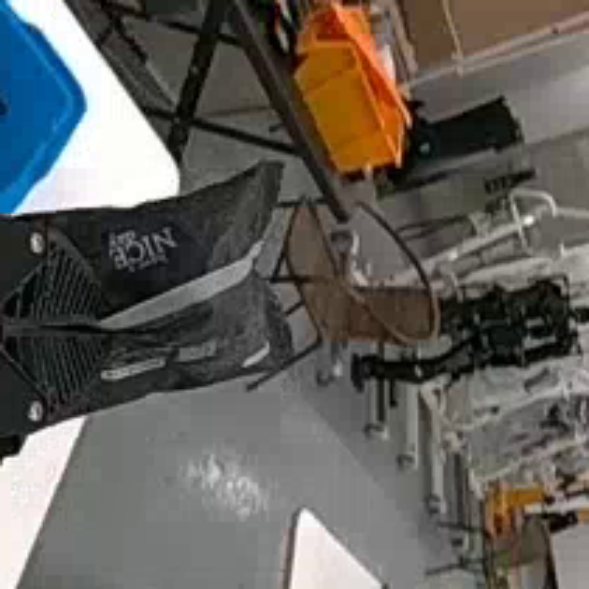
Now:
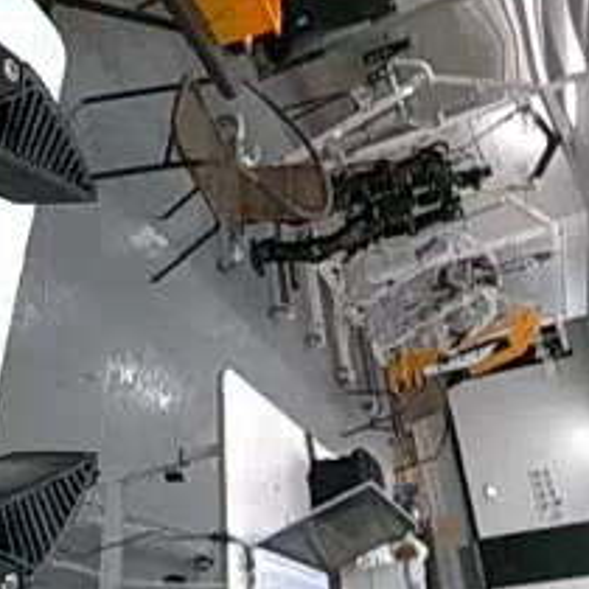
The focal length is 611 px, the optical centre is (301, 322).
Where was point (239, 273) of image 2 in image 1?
[338, 387]
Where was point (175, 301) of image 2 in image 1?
[267, 410]
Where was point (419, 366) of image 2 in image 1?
[520, 503]
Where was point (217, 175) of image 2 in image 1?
[323, 292]
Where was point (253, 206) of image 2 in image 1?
[358, 323]
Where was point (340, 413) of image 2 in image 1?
[427, 546]
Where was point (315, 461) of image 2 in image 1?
out of view
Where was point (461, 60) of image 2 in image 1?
[587, 192]
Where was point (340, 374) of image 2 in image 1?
[431, 502]
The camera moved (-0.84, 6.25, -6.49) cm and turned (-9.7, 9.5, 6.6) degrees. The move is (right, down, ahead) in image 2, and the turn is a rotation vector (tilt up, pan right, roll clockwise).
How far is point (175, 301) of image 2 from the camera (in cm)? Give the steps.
In image 1: (267, 410)
Lens distortion: small
Corrected for the turn = (267, 410) rotated by (9.7, -9.5, -6.6) degrees = (169, 316)
Shift in y = 316 - 301 = 15 px
Pixels from centre = 316 - 322 = -6 px
Depth = (focal length * move down - pixels from centre * move ahead) / shift = (611 * 6.25 - (-6) * (-6.49)) / 15 = (3818.75 - 38.94) / 15 = 3779.81 / 15 = 252.0 cm
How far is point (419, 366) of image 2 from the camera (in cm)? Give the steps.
In image 1: (520, 503)
Lens distortion: small
Corrected for the turn = (520, 503) rotated by (9.7, -9.5, -6.6) degrees = (418, 371)
Shift in y = 371 - 366 = 5 px, too small to triangulate
Depth by eye ~ 664.6 cm
